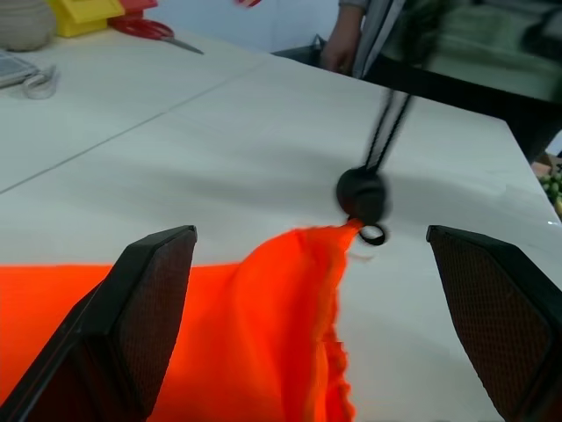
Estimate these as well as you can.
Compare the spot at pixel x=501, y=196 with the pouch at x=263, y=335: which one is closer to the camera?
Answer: pouch at x=263, y=335
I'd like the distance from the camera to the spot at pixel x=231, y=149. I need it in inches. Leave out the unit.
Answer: 11.9
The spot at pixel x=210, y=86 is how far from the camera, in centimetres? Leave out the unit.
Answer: 42.3
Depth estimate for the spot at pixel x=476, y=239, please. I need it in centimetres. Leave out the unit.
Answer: 8.2
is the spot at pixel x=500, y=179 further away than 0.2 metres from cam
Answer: yes
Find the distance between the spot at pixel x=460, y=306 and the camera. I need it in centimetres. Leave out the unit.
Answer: 8.4
